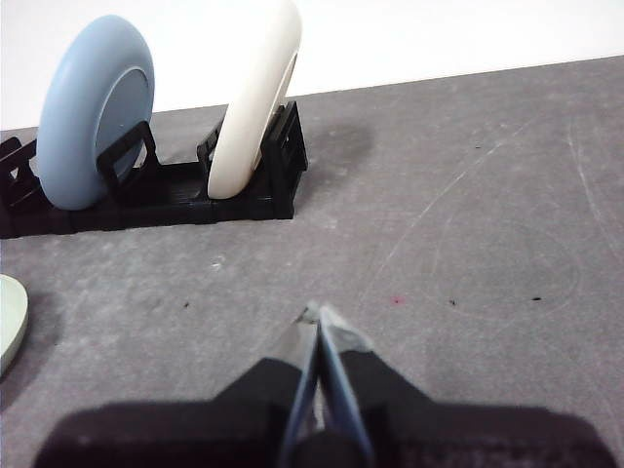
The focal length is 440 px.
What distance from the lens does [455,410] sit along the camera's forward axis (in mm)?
57

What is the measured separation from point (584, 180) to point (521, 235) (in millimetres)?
106

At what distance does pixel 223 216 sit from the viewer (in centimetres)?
43.3

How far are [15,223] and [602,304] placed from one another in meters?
0.535

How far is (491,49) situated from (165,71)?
1.796 ft

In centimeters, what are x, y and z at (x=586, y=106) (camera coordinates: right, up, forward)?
(31.9, 15.1, 52.8)

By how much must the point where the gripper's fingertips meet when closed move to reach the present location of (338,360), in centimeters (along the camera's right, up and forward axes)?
(0.4, -0.2, -3.9)

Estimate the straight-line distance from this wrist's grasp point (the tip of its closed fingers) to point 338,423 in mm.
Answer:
42

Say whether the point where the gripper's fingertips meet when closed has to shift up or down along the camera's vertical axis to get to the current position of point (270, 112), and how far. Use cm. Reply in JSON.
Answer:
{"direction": "up", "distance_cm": 12.4}

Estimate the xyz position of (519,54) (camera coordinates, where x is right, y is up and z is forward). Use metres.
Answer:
(0.310, 0.278, 0.688)

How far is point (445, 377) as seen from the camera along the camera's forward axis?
0.249 metres

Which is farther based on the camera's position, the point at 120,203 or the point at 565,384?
the point at 120,203

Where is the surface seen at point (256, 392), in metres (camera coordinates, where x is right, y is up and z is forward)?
(-0.012, -0.030, 0.082)

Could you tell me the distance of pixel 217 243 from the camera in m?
0.403

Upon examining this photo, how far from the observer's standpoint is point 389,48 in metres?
0.710

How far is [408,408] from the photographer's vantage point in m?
0.058

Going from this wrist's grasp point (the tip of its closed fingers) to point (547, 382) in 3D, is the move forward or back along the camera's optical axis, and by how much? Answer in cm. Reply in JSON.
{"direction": "forward", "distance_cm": 10.4}

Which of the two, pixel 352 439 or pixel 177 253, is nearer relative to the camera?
pixel 352 439

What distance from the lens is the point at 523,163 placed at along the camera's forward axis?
0.437 m

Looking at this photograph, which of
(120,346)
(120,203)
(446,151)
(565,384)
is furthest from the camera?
(446,151)

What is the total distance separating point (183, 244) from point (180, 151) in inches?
10.03

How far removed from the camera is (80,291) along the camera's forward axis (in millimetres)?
373

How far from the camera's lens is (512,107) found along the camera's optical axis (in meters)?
0.562

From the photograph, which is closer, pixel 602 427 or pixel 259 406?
pixel 259 406

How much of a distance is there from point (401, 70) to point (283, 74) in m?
0.430

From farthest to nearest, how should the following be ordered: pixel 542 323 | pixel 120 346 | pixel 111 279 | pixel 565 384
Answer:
pixel 111 279 → pixel 120 346 → pixel 542 323 → pixel 565 384

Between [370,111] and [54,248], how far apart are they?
43.2 cm
